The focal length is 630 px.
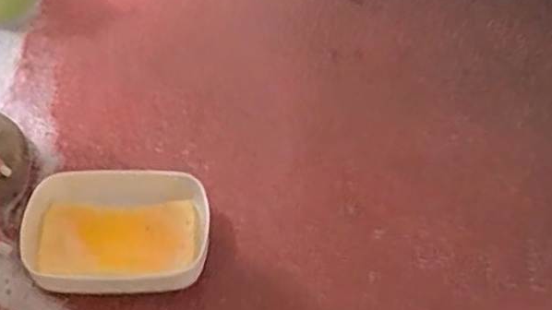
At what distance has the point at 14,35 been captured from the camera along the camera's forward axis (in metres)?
0.572

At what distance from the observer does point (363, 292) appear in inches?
17.61

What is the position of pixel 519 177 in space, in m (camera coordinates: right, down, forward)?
(0.196, 0.018, 0.508)

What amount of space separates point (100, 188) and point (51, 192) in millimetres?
34

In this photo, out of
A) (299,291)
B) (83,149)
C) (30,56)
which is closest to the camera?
(299,291)

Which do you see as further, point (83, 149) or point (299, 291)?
point (83, 149)

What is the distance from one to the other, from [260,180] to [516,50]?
0.945ft

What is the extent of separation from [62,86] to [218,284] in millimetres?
228

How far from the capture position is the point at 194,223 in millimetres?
454

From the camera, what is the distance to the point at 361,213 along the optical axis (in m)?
0.485

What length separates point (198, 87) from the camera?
1.834 ft

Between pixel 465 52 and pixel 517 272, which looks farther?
pixel 465 52

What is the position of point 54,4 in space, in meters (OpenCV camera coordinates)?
(-0.210, -0.143, 0.599)

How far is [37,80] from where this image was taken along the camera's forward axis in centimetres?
54.4

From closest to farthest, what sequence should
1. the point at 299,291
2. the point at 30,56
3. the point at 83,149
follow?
the point at 299,291, the point at 83,149, the point at 30,56

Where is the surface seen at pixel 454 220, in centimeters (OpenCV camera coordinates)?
(13.6, 5.0, 48.2)

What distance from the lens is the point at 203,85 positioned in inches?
22.12

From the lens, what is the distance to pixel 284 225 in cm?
47.8

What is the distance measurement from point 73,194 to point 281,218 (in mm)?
154

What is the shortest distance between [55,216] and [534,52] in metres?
0.445

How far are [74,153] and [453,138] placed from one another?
12.30 inches

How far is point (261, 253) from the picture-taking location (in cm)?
46.3
